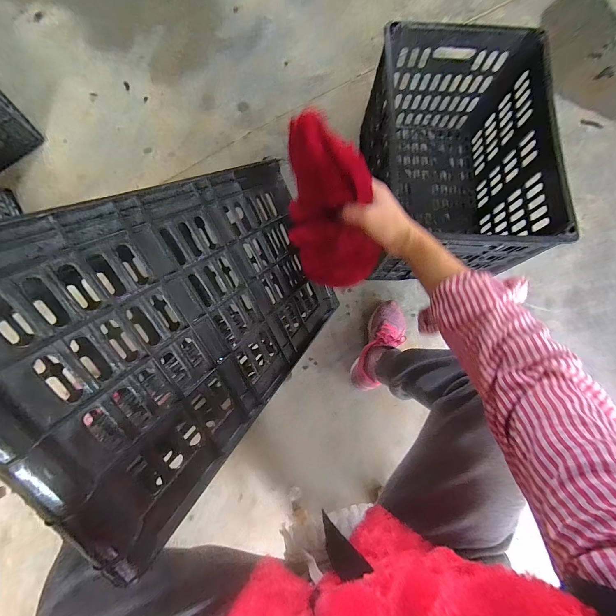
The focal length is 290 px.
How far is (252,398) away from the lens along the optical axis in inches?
14.64

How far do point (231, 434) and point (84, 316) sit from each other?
7.69 inches

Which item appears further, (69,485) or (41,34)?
(41,34)

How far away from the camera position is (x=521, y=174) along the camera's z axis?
2.134 feet

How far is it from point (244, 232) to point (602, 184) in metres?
1.09

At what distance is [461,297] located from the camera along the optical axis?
0.31 metres

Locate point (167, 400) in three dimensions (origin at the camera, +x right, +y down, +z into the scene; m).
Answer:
(-0.139, 0.091, 0.288)

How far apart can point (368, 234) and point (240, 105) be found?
2.651ft

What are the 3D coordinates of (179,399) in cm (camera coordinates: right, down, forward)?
(-13.1, 9.3, 29.7)

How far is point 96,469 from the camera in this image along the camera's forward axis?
0.766ft

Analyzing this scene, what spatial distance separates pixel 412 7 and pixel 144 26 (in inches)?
35.74

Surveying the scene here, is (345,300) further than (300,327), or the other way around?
(345,300)

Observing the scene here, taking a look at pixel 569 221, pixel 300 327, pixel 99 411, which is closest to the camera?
pixel 99 411

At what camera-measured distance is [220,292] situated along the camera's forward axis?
14.12 inches

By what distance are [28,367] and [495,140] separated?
38.99 inches

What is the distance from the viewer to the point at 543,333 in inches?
10.57

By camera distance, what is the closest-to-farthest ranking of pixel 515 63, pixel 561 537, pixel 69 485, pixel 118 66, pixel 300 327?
1. pixel 561 537
2. pixel 69 485
3. pixel 300 327
4. pixel 515 63
5. pixel 118 66

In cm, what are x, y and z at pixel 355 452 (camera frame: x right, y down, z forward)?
(11.8, 35.9, 72.5)

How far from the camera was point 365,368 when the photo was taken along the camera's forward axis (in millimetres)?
688

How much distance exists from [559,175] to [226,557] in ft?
2.89

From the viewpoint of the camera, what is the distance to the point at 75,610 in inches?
14.09

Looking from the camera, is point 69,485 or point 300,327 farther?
point 300,327

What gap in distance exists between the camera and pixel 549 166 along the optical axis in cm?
56.8
